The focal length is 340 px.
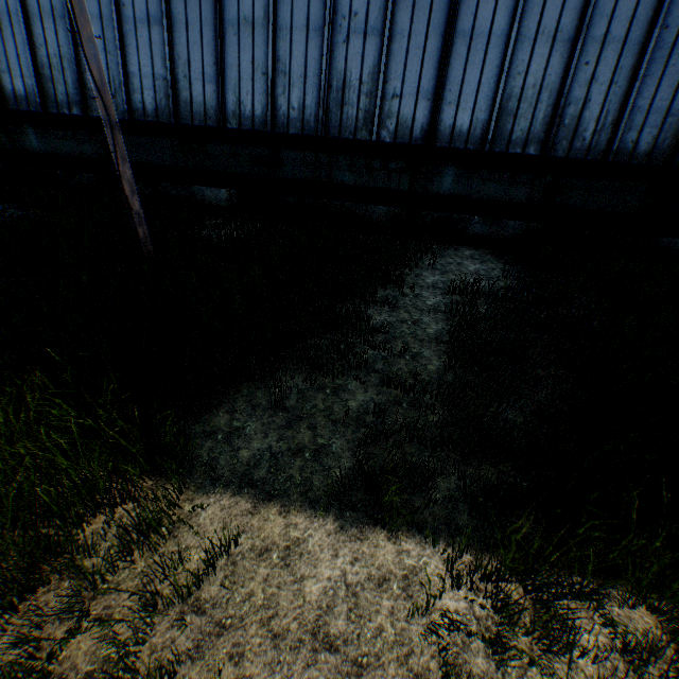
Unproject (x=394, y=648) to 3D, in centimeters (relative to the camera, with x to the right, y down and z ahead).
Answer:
(38, 218, 239)

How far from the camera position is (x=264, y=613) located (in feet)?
8.23

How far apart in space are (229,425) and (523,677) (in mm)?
3238

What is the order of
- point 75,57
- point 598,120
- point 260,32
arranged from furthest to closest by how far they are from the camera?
1. point 75,57
2. point 260,32
3. point 598,120

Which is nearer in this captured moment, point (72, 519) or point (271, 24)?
point (72, 519)

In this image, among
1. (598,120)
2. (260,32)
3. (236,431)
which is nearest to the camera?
(236,431)

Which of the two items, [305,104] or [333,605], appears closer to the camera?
[333,605]

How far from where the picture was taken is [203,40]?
29.3 feet

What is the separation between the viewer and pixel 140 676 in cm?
221

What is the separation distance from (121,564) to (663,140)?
41.4 feet

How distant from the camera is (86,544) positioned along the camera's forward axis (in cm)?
281

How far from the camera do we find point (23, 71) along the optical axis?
10.0 metres

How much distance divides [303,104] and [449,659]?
36.0ft

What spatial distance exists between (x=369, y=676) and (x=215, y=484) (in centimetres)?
194

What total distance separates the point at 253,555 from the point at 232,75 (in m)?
11.1

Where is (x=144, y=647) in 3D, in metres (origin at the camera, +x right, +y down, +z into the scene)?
(-1.33, 2.11, 2.32)

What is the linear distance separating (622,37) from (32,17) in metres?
15.1

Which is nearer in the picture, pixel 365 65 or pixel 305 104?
pixel 365 65

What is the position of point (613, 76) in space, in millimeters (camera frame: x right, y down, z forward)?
(6286, -6018, 7781)

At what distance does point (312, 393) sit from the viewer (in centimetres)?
439

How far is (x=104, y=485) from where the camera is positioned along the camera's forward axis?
2928 millimetres

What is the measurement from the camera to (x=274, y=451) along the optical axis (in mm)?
3643

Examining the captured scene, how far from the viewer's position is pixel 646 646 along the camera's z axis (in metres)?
2.48
